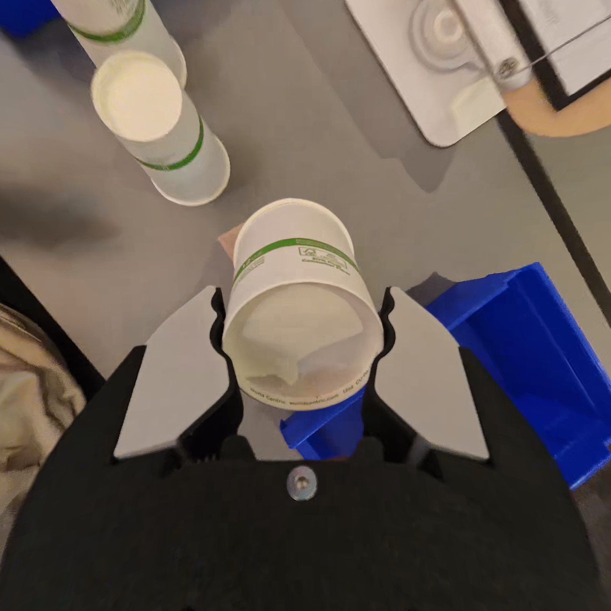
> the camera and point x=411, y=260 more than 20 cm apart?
yes
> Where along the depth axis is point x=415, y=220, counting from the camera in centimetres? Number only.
32.5
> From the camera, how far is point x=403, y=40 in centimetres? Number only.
30.4
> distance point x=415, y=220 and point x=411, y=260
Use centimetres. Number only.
5.0
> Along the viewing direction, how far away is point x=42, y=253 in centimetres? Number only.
28.6
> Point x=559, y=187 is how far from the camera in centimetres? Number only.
33.9
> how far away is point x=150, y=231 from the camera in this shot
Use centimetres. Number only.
29.5
